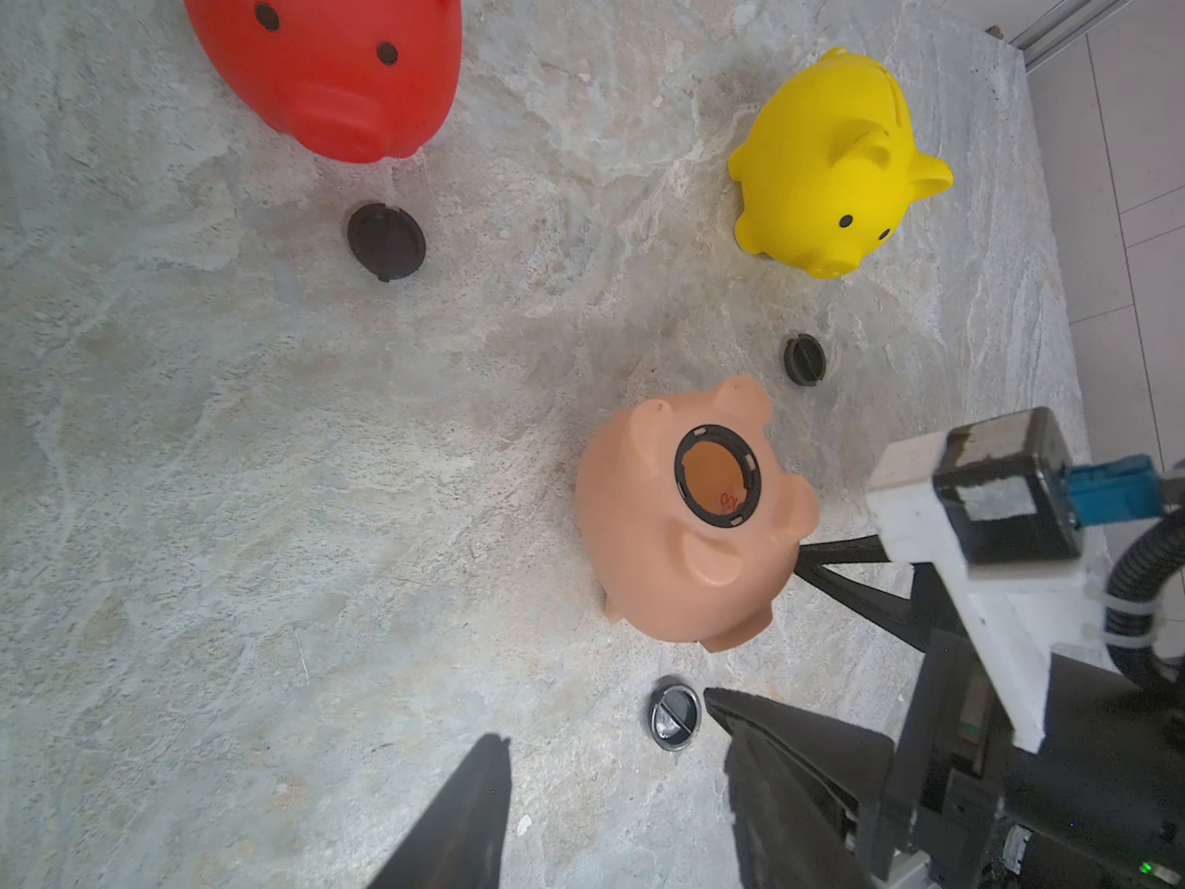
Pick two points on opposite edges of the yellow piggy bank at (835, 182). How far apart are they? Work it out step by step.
Actual size ≈ 11.0 cm
Opposite edges: (766, 104), (885, 239)
Apparent size = √((885 − 766)² + (239 − 104)²) = 180 px
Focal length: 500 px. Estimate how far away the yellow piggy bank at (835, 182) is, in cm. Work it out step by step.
Distance from the camera = focal length × actual size ÷ apparent size = 500 × 11.0 ÷ 180 = 30.6 cm
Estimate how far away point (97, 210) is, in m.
0.20
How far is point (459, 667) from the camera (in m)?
0.24
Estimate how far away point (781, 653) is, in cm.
33.6
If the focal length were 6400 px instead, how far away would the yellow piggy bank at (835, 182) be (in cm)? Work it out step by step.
Distance from the camera = focal length × actual size ÷ apparent size = 6400 × 11.0 ÷ 180 = 391.1 cm
